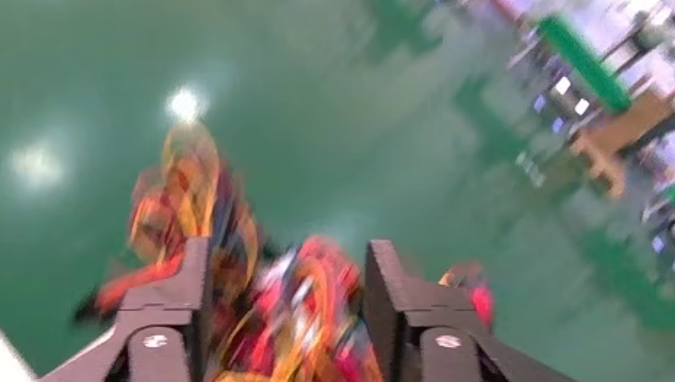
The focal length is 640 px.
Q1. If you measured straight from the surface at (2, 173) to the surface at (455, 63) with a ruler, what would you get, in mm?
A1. The surface at (455, 63) lies at a distance from the surface at (2, 173) of about 3303 mm.

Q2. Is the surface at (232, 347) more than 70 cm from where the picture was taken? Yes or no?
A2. No

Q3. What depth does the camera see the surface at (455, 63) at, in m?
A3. In this image, the depth of the surface at (455, 63) is roughly 4.313 m.

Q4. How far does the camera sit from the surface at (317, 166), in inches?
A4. The camera sees the surface at (317, 166) at a depth of 99.9 in.

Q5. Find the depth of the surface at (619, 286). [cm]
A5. The range from the camera to the surface at (619, 286) is 383.8 cm.

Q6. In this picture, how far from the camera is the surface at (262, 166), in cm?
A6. The surface at (262, 166) appears at a camera distance of 229.1 cm.

